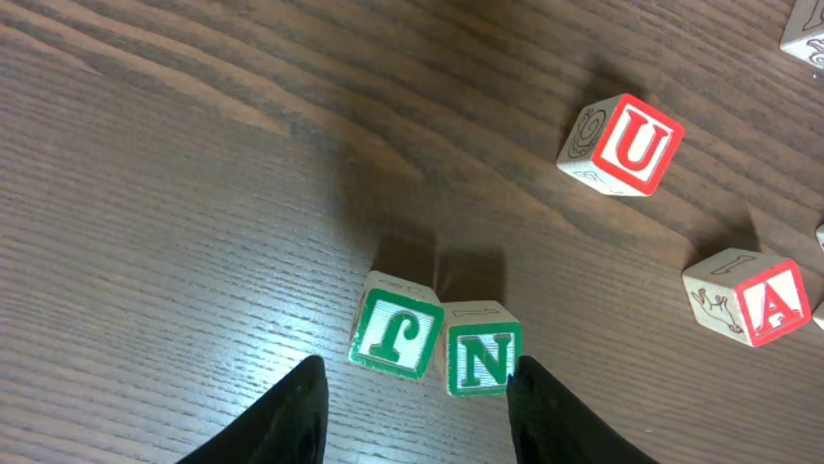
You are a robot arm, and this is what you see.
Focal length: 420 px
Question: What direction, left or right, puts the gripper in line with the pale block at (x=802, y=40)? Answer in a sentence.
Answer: With the gripper as reference, the pale block at (x=802, y=40) sits to the right.

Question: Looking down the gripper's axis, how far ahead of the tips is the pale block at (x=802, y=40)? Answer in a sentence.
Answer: Projected onto the approach axis, the distance from the fingertips to the pale block at (x=802, y=40) comes to 13 cm.

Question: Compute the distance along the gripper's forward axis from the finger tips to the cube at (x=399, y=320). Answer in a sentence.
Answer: The along-axis distance from the fingertips to the cube at (x=399, y=320) works out to 5 cm.

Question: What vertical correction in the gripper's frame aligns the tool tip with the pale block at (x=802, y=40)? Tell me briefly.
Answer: Move the gripper 7 cm up.

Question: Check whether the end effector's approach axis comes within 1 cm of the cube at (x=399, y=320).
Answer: No

